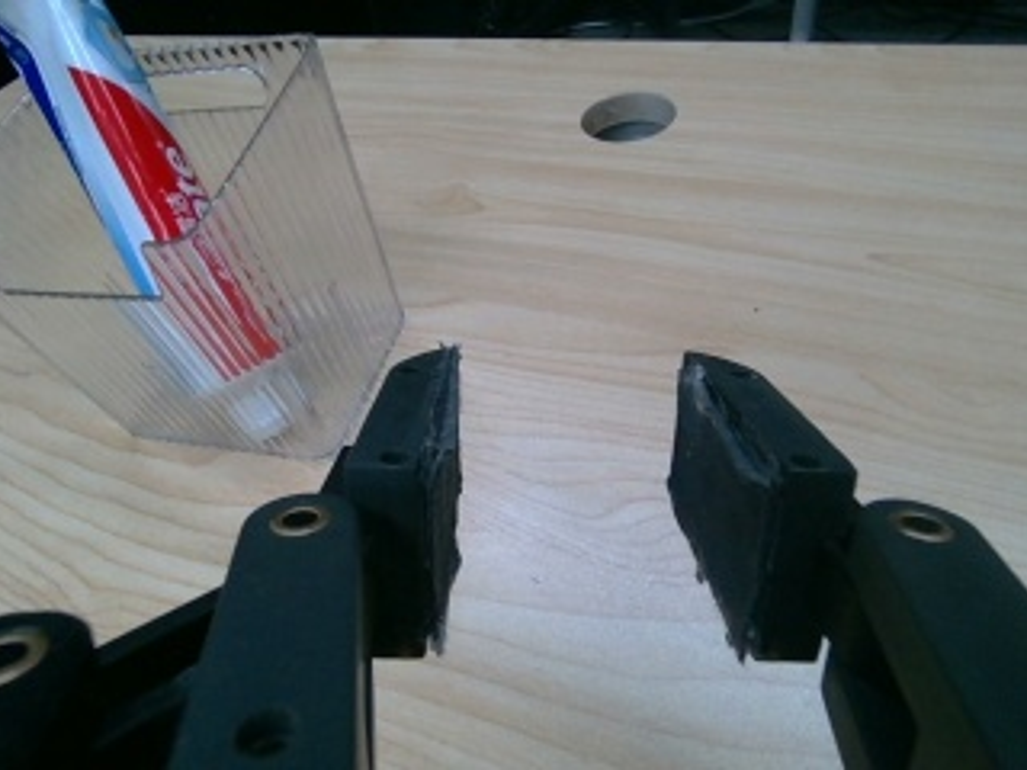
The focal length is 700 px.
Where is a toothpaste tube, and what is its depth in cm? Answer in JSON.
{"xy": [62, 40], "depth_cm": 21.1}
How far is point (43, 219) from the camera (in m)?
0.244
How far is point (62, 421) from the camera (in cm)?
29.8
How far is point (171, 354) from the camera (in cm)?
21.7
